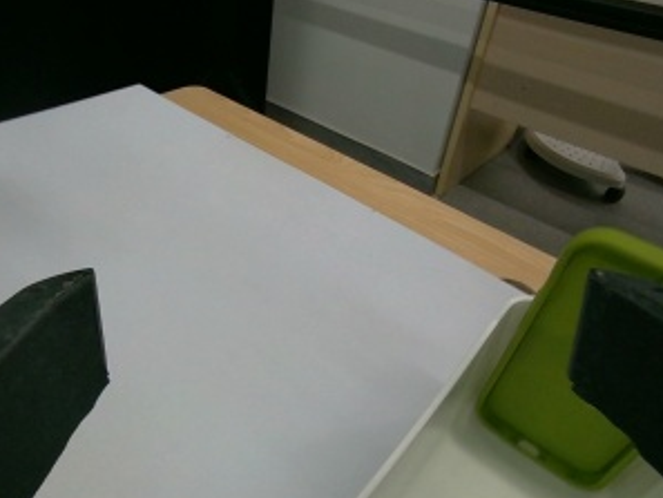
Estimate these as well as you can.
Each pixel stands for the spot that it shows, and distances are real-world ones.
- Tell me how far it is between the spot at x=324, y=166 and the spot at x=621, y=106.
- ~1022 millimeters
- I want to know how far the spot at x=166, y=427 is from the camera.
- Its depth is about 280 millimeters.
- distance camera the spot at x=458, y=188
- Depth: 1744 millimeters.
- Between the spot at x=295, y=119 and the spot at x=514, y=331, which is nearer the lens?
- The spot at x=514, y=331, I think.
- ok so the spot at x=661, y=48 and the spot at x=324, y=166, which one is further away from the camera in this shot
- The spot at x=661, y=48 is the more distant one.
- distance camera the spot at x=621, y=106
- The spot at x=621, y=106 sits about 1253 millimeters away.
